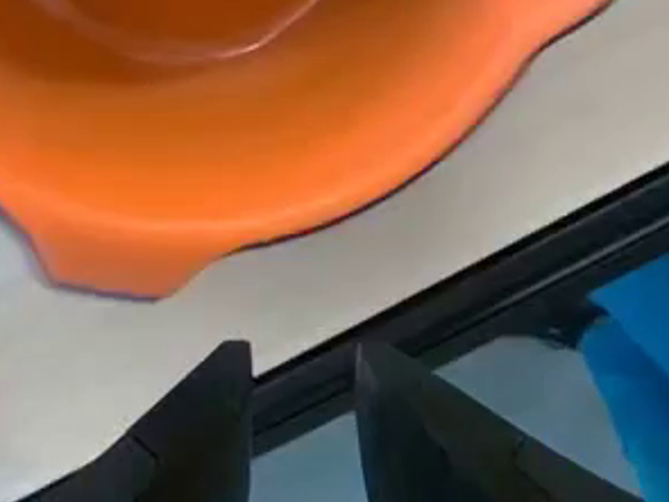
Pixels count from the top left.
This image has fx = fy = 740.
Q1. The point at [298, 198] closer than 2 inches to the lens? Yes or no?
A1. no

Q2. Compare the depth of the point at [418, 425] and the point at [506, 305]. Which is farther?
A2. the point at [506, 305]

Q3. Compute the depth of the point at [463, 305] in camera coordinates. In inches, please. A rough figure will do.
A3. 7 inches

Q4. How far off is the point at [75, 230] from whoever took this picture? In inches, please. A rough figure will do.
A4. 3 inches

